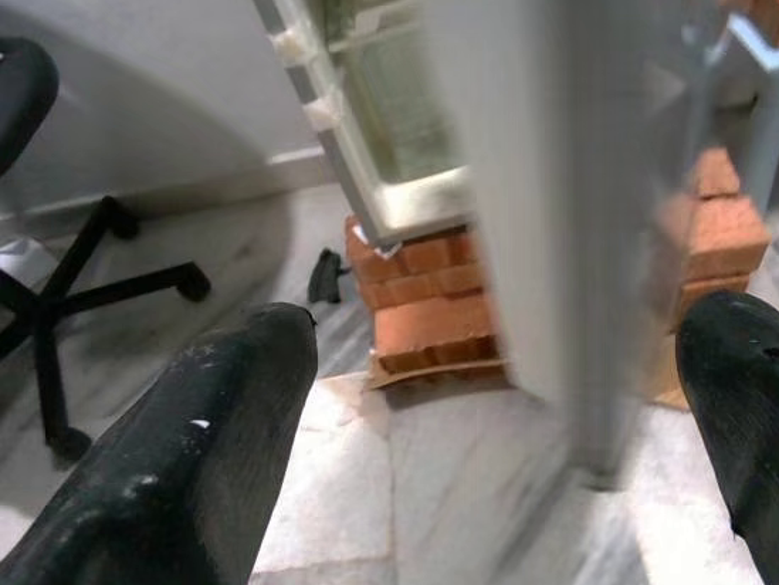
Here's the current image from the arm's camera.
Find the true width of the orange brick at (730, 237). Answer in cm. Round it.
10 cm.
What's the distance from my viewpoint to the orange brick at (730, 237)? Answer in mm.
751 mm.
